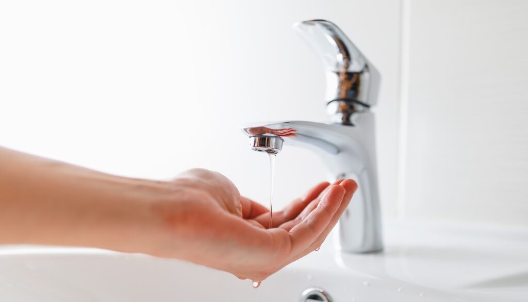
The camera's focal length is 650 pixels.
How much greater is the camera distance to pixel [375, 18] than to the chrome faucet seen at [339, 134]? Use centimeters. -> about 11.7 centimeters
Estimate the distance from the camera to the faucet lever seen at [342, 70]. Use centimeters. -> about 49.8 centimeters
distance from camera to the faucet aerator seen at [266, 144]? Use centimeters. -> about 44.5 centimeters
